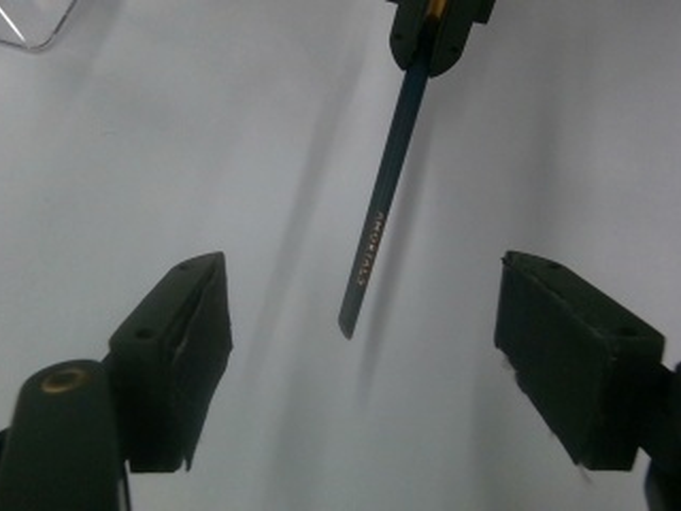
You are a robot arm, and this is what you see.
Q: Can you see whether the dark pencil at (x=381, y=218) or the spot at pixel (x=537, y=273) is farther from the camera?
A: the dark pencil at (x=381, y=218)
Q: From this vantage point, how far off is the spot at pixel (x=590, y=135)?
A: 21cm
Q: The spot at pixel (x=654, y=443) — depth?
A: 7cm
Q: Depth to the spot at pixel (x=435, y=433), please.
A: 17cm
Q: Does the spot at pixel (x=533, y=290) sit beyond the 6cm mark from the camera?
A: yes
